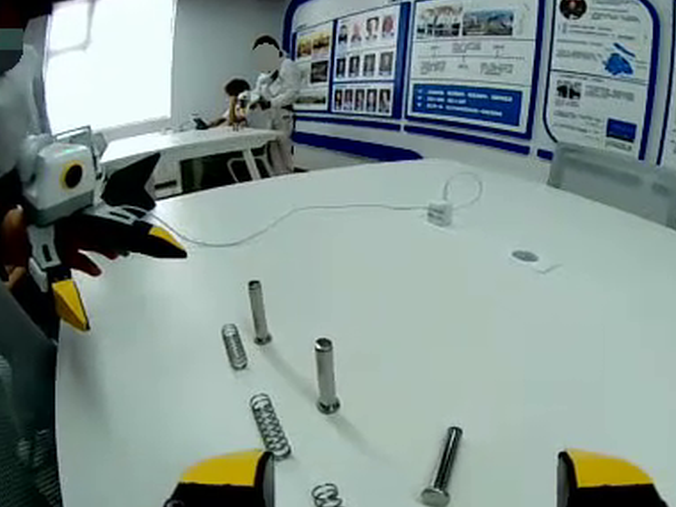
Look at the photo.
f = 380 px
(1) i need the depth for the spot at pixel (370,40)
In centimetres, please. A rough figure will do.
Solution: 313 centimetres
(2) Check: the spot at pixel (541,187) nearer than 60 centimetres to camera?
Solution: no
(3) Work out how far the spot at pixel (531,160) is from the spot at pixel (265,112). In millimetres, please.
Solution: 1900 millimetres
